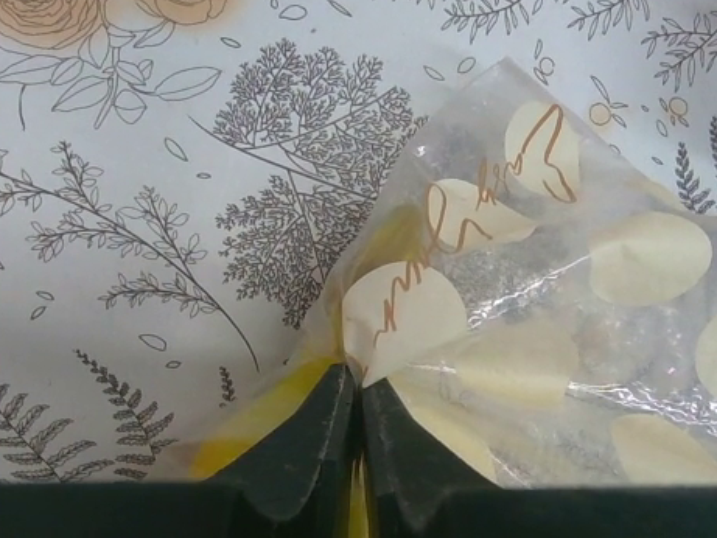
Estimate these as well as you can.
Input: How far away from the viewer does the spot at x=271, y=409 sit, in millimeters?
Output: 195 mm
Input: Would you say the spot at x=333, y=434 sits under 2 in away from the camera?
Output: no
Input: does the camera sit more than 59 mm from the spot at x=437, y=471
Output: yes
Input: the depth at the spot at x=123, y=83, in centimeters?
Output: 18.6 cm
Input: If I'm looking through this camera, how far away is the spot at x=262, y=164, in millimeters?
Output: 196 mm
